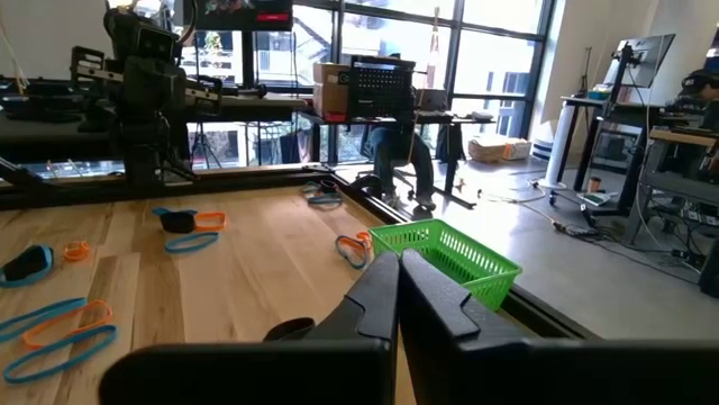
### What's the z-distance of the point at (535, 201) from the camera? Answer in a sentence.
The point at (535, 201) sits about 3.49 meters away.

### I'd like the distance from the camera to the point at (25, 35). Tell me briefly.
2.04 meters.

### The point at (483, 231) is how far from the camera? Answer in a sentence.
That's 2.78 meters.

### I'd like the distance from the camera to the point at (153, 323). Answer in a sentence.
I'd say 0.35 meters.

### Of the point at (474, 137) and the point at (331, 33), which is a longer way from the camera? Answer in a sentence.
The point at (474, 137) lies farther out.

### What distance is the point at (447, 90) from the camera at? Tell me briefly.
Estimated at 4.60 meters.

